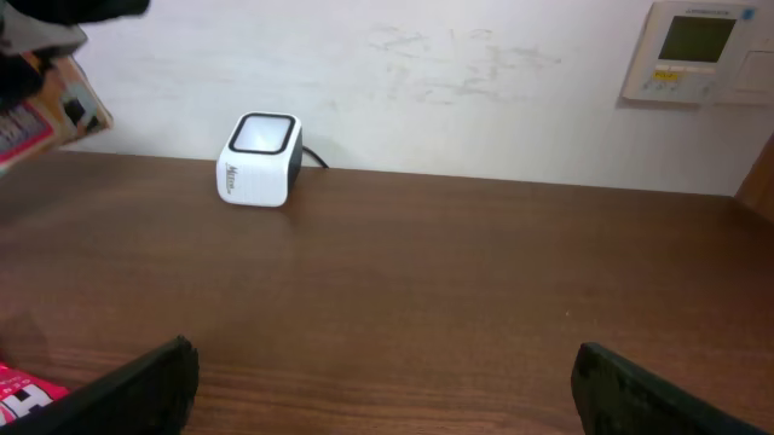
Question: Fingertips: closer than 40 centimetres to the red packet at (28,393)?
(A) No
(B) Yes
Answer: (B)

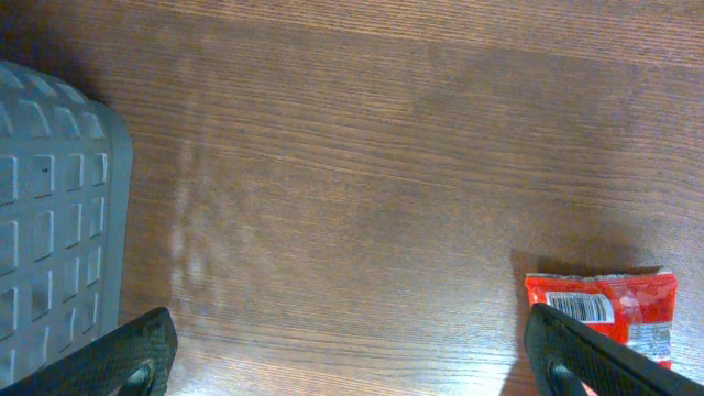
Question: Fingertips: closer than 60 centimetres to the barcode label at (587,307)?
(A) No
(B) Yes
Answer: (B)

